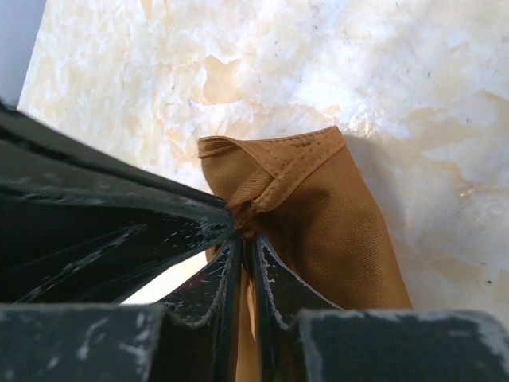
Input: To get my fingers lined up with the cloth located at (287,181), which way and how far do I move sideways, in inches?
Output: right 0.6 inches
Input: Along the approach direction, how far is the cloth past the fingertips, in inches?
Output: 0.3 inches
